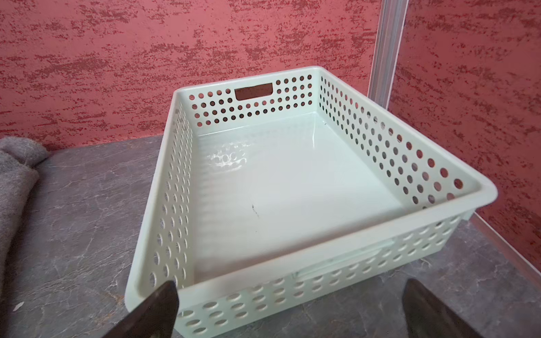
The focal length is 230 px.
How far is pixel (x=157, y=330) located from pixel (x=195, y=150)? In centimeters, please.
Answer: I get 31.2 centimeters.
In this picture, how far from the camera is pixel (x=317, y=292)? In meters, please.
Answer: That's 0.186 meters.
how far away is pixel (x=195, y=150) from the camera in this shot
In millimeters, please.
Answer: Close to 377 millimeters.
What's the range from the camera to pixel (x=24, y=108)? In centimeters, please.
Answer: The camera is 41.6 centimeters from pixel (x=24, y=108).
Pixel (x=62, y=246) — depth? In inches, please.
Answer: About 10.8 inches from the camera.
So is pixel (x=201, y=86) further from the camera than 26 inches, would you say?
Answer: nope
